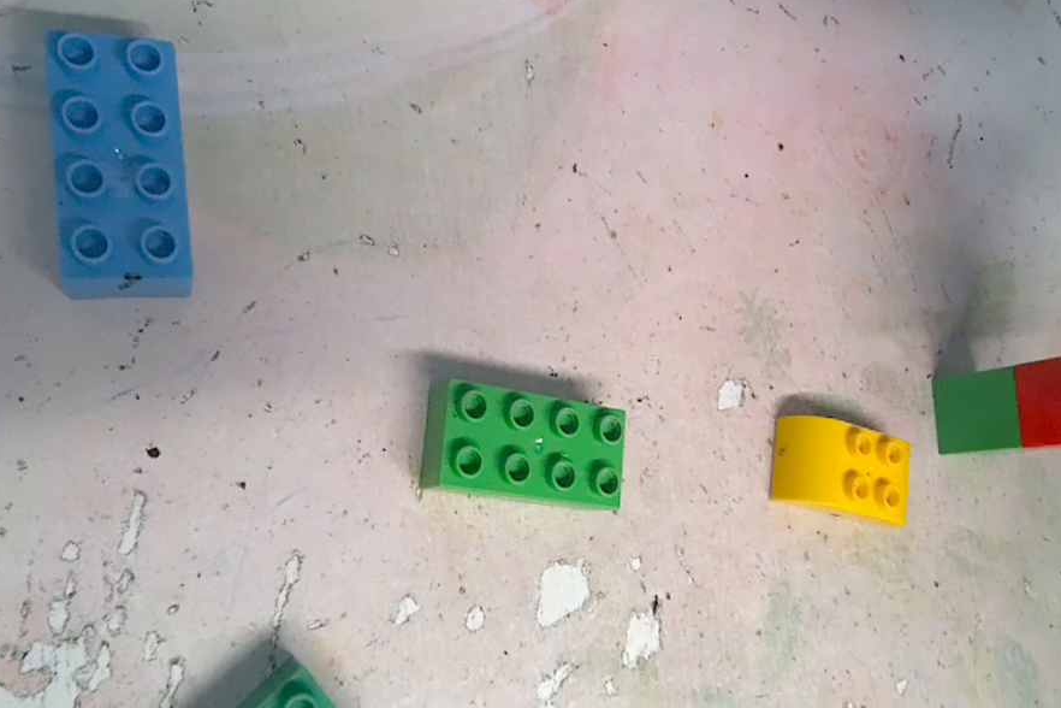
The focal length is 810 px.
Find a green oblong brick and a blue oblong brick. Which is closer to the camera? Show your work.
Green oblong brick: pixel (522, 441), depth ≈ 25.4 cm
Blue oblong brick: pixel (120, 163), depth ≈ 21.5 cm
Comparison: 21.5 < 25.4
Closer to the camera: blue oblong brick
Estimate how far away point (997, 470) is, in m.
0.375
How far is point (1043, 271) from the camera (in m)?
0.408
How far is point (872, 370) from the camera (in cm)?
34.9
